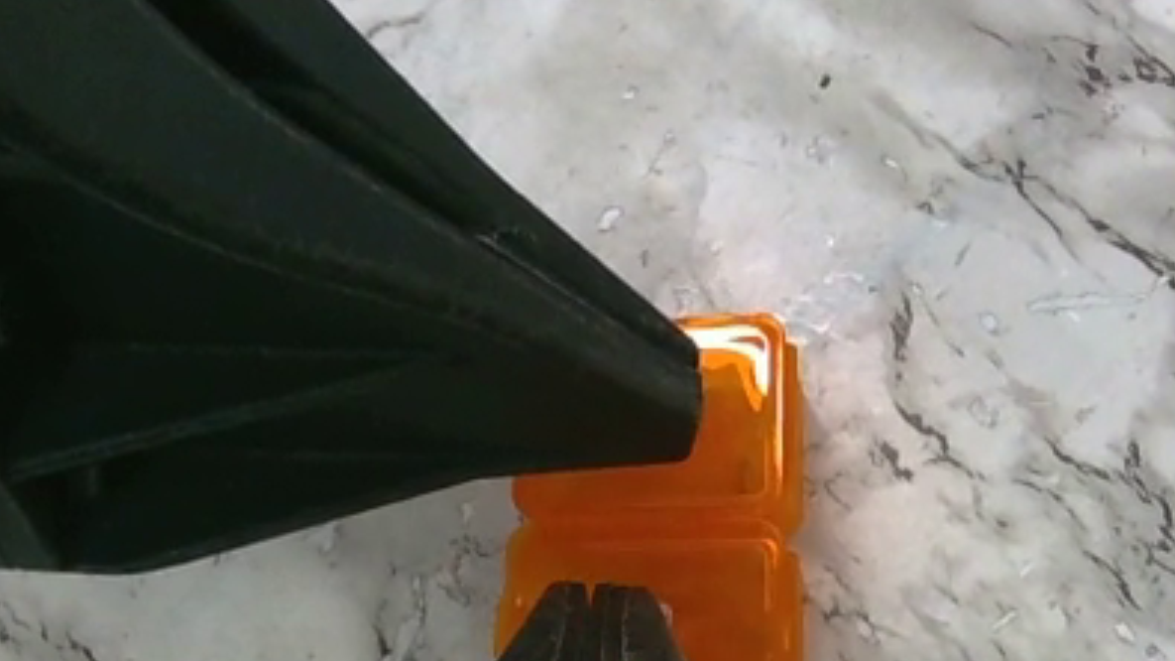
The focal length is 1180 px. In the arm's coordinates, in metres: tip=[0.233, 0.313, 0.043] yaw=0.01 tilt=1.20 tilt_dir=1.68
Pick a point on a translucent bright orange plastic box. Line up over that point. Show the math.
Translucent bright orange plastic box: at (691, 531)
Where the gripper would land: (650, 638)
Error right in the picture ≈ 0.012 m
Error up in the picture ≈ 0.010 m
Picture right, in the arm's axes = (cos(yaw), sin(yaw)) = (cos(0.01), sin(0.01)) = (1.000, 0.010)
Picture up, in the arm's axes = (-sin(yaw), cos(yaw)) = (-0.010, 1.000)
Move = error right * picture right + error up * picture up = 0.012 * (1.000, 0.010) + 0.010 * (-0.010, 1.000) = (0.012, 0.010) m
New position = tip + move = (0.233, 0.313) + (0.012, 0.010) = (0.245, 0.323) m
Length of the move = sqrt(0.012^2 + 0.010^2) = 0.016 m
Lined up already (within 0.02 m)? 0.016 < 0.02, so yes
